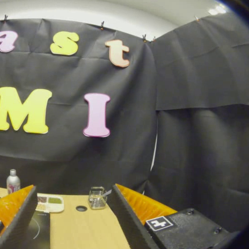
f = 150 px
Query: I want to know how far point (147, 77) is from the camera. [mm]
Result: 1100
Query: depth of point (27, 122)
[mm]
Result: 709
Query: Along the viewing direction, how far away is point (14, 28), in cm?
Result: 66.4
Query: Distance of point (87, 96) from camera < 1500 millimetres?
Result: yes
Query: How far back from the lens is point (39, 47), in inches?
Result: 30.3
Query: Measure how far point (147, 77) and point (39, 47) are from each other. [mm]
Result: 848
